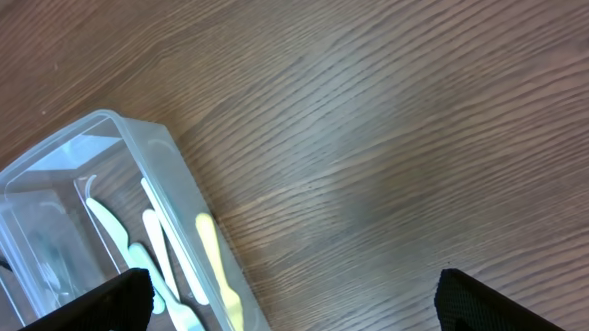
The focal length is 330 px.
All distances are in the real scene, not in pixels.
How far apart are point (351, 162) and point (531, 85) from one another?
189mm

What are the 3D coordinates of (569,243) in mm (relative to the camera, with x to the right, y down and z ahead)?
(274, 78, 324)

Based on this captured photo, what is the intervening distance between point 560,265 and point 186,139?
1.395 feet

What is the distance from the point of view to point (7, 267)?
455mm

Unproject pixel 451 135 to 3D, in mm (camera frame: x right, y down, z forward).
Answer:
(162, -31, 336)

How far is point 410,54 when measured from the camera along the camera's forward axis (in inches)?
13.26

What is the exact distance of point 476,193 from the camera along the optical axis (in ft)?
1.104

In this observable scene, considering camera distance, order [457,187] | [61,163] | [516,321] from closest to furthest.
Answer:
[516,321], [457,187], [61,163]

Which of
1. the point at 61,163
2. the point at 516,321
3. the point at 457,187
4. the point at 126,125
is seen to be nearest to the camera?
the point at 516,321

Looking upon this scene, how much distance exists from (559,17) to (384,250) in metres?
0.283

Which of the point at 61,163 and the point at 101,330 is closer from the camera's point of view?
the point at 101,330

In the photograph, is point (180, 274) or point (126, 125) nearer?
point (126, 125)

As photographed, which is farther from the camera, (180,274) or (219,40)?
(180,274)

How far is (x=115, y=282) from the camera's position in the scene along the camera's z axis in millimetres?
80

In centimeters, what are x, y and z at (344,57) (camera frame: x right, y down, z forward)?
(5.4, -11.6, 34.9)

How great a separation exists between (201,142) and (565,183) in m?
0.387

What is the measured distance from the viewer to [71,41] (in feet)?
1.346

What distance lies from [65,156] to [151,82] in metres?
0.128

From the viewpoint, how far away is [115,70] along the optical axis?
0.402 meters

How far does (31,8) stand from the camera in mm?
417

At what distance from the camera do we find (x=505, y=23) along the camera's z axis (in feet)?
1.045

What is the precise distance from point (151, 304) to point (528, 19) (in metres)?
0.391

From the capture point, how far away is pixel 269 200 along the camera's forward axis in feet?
1.242
